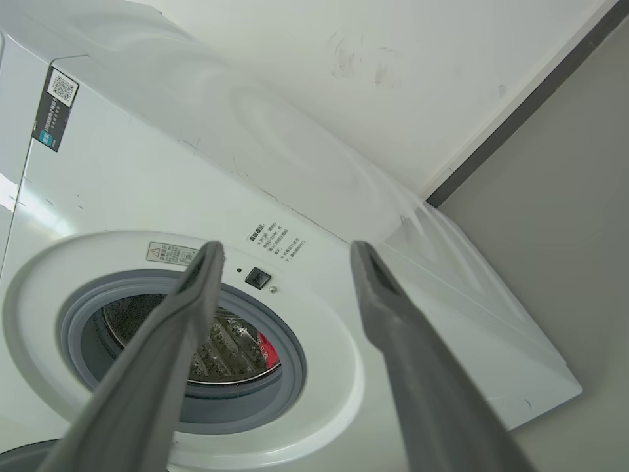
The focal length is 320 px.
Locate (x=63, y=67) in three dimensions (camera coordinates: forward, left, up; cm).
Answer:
(22.1, 19.0, 12.8)

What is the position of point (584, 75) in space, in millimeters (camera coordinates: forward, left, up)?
(760, -609, 364)

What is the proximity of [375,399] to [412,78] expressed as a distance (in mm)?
701

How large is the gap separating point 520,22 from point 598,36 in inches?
7.30

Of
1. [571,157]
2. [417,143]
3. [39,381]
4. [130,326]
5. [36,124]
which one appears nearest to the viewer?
[36,124]

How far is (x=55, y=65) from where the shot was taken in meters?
0.219

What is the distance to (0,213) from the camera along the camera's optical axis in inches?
11.10

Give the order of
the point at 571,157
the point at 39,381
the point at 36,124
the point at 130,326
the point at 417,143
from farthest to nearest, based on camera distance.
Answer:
the point at 417,143
the point at 571,157
the point at 130,326
the point at 39,381
the point at 36,124

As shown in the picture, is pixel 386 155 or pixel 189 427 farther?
pixel 386 155

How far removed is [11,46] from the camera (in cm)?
21.0

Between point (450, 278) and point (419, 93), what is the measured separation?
54.1 cm

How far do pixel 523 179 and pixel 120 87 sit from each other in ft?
2.681

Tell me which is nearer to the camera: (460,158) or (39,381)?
(39,381)

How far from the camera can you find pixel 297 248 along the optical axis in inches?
12.17

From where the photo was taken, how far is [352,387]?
1.492ft

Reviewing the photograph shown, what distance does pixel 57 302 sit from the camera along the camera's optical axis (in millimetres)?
365

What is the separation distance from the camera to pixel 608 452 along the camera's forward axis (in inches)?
16.63

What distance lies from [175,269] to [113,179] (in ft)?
0.390

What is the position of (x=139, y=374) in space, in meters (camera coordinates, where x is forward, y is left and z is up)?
(0.063, 0.036, -0.029)

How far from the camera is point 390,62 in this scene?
0.764 m

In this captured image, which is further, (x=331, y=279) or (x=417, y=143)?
(x=417, y=143)

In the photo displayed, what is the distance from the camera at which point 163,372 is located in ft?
0.218

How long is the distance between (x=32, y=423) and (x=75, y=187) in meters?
0.493
